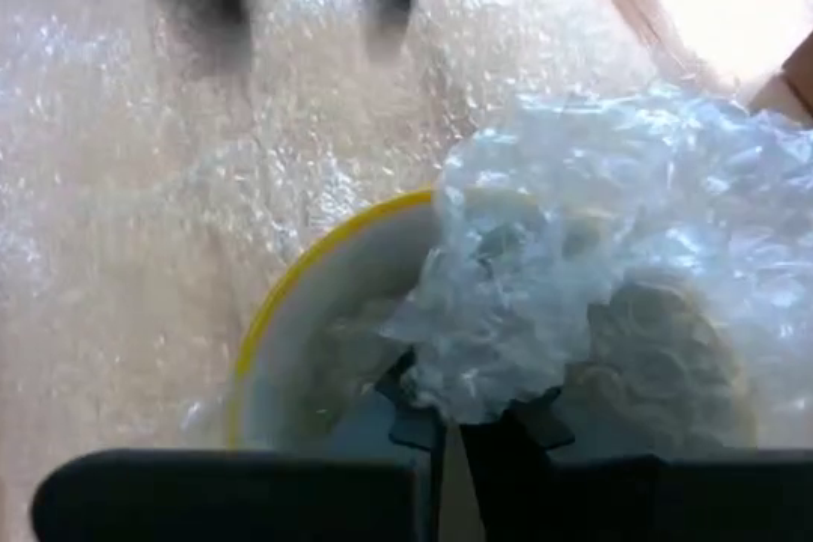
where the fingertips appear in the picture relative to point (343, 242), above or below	Below.
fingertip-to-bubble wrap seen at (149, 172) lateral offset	0.12 m to the left.
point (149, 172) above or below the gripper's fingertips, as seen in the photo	Above.
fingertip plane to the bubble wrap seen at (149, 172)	0.10 m.
